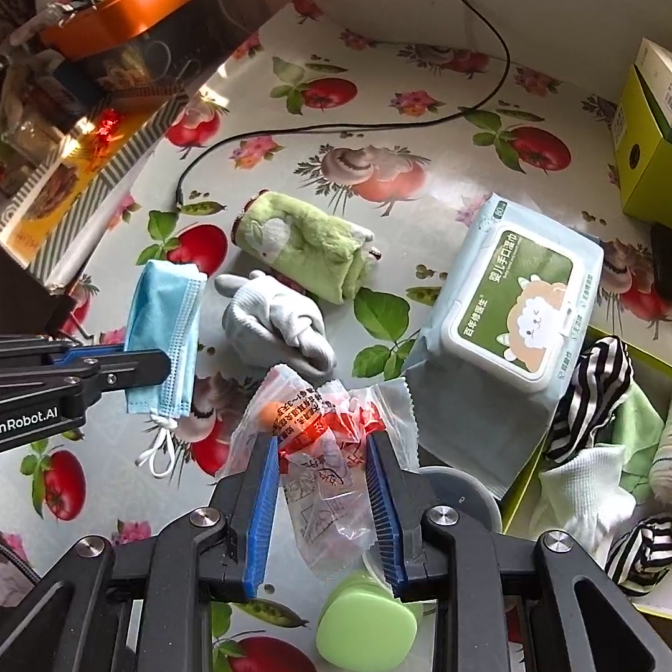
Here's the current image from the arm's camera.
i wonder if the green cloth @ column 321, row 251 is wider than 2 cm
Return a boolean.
true
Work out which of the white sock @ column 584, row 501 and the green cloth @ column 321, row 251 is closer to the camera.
the white sock
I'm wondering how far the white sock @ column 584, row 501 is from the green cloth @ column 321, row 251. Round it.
23 cm
